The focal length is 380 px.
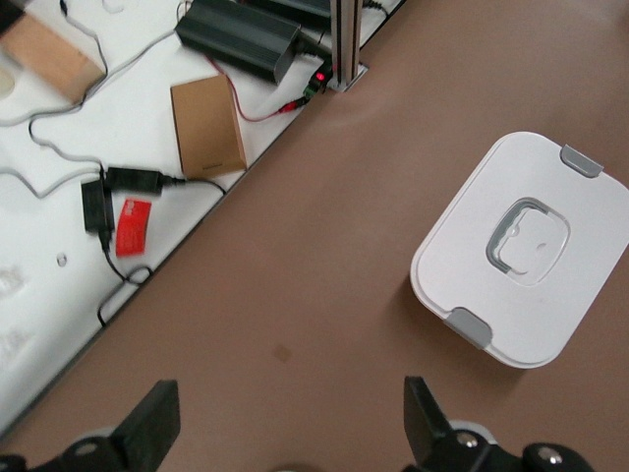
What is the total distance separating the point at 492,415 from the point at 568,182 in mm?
397

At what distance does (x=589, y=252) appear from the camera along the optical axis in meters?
0.538

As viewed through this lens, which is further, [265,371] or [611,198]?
[265,371]

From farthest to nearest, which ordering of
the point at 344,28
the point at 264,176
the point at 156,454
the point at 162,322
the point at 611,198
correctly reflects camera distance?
1. the point at 264,176
2. the point at 162,322
3. the point at 344,28
4. the point at 611,198
5. the point at 156,454

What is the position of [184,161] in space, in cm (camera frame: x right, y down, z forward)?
(-25.6, -15.1, 72.9)

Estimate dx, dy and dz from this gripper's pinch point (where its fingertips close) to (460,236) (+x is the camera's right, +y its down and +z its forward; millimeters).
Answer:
(221, -68, 397)

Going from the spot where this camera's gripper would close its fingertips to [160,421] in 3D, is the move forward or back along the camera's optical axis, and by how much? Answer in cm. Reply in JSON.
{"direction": "back", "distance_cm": 3.2}

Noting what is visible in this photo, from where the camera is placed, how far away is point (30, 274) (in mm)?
735

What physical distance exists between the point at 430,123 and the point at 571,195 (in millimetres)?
308

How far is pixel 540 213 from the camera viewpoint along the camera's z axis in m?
0.556

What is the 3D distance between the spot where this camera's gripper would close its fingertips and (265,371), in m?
0.546

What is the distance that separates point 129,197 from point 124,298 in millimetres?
201

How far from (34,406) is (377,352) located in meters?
0.625

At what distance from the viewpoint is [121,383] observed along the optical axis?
685 mm

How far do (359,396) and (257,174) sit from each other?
1.502ft

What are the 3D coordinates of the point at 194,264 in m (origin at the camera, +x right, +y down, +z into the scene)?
(-0.236, 0.045, 0.728)

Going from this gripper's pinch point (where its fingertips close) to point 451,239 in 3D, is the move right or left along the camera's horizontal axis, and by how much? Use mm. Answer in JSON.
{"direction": "right", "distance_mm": 208}

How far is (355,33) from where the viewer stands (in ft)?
2.212

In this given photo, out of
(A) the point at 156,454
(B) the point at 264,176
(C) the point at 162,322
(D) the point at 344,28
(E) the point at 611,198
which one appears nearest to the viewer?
(A) the point at 156,454

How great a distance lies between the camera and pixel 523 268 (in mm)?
545

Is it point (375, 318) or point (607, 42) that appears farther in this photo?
point (607, 42)

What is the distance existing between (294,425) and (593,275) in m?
0.520

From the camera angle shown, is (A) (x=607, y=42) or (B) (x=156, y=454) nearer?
(B) (x=156, y=454)

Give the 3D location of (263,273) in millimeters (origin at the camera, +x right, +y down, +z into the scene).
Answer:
(-101, 63, 716)

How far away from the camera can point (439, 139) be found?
0.758 metres

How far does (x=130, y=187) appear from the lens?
2.454 ft

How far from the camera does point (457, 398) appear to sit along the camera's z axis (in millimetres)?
648
